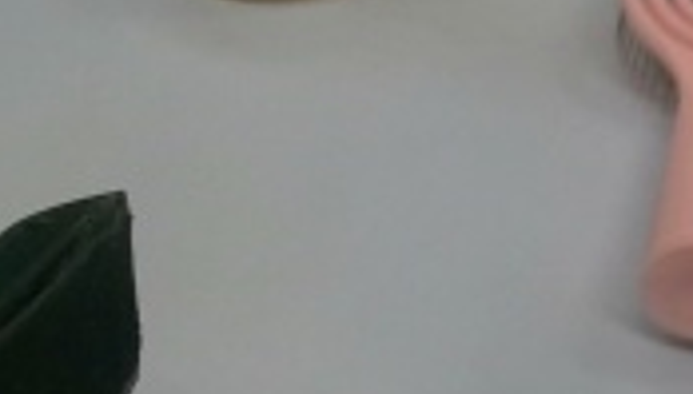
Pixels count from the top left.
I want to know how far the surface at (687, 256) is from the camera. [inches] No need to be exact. 8
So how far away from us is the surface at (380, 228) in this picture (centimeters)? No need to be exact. 26
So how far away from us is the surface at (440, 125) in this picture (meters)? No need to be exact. 0.30
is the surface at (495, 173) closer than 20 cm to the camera Nope
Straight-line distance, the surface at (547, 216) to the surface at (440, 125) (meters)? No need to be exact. 0.06
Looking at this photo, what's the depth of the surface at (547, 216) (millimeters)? 257
